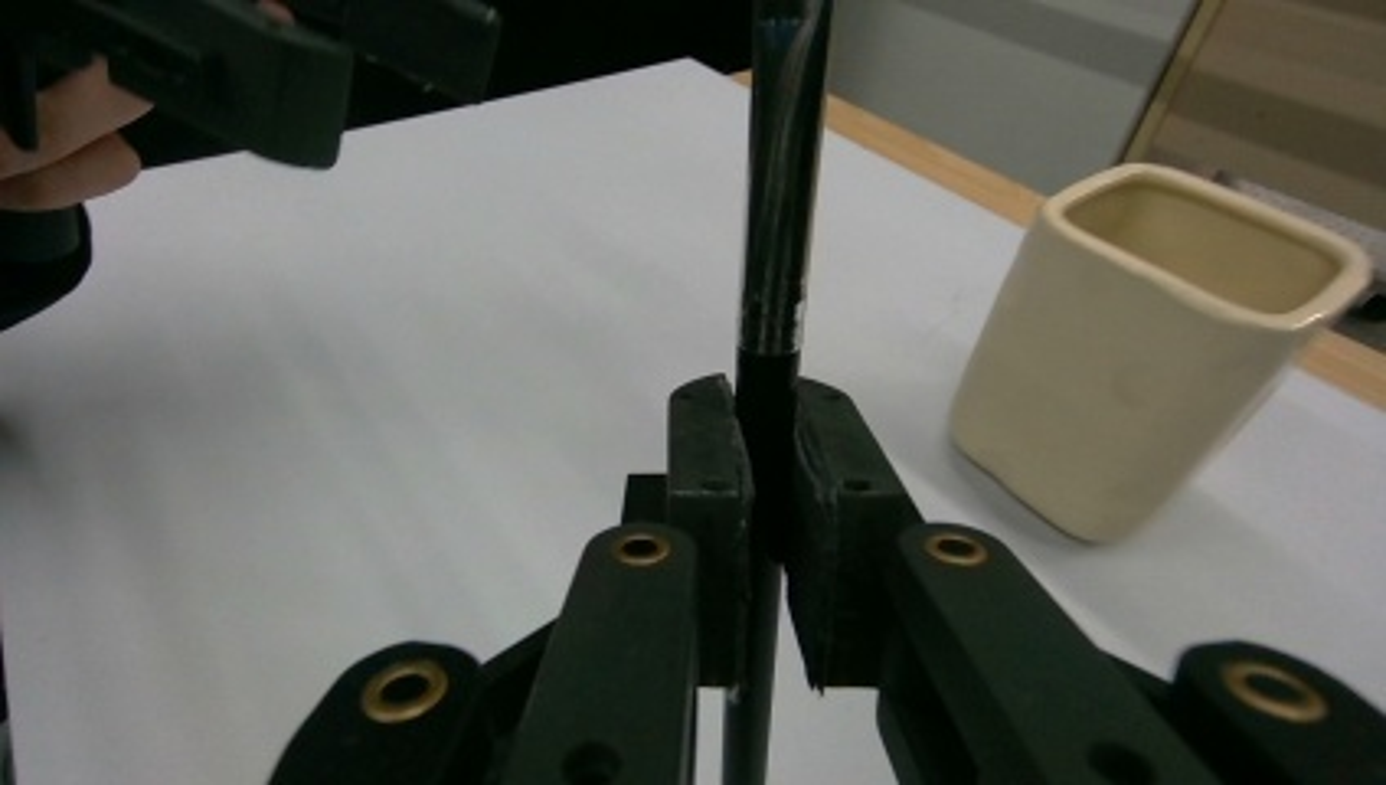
Guess the length of the cream ceramic cup. Use millimeters. Leave out the unit.
127
How wide is the cream ceramic cup from the gripper's point of view? Use millimeters. Leave out the unit.
83
